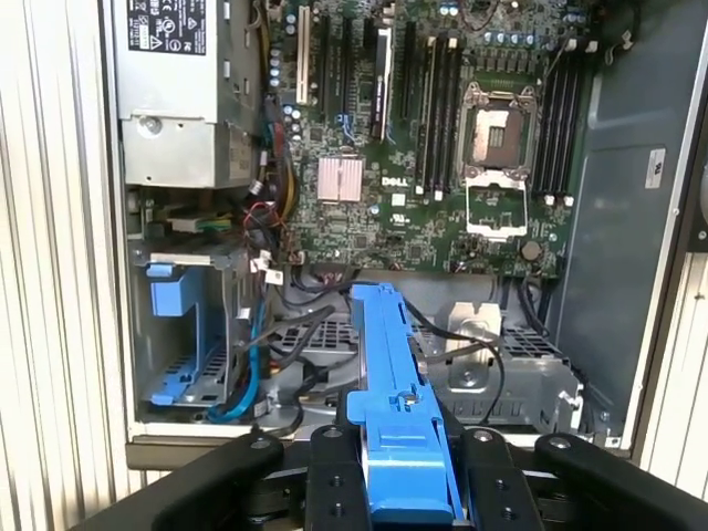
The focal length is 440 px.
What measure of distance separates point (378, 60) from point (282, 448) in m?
0.341

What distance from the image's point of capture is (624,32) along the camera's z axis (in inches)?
15.56

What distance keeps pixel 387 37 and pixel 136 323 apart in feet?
1.021

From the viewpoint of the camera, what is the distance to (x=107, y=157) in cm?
30.2

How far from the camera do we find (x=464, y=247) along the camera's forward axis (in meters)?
0.470

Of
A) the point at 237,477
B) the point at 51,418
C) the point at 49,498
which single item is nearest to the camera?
the point at 237,477

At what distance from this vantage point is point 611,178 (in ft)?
1.339

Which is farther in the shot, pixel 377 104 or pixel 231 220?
pixel 231 220

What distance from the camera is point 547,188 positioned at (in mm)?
462

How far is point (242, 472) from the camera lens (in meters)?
0.100

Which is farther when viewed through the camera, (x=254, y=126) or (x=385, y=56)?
(x=254, y=126)

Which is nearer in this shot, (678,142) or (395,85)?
(678,142)

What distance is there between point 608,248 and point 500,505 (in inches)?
15.27

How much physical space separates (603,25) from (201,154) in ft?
1.315

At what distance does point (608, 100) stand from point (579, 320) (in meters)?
0.221

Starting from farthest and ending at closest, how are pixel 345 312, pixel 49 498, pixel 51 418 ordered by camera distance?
pixel 49 498 > pixel 345 312 > pixel 51 418

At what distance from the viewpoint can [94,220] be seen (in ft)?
1.616

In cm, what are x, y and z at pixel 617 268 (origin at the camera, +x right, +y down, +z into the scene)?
(23.6, -0.3, 38.8)

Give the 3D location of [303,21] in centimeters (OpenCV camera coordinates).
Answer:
(-4.7, -23.7, 41.1)

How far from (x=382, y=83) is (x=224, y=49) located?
0.429 ft

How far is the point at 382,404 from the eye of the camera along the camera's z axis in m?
0.124

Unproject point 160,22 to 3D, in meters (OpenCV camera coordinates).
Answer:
(-0.127, -0.164, 0.285)

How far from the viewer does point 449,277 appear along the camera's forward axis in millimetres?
494
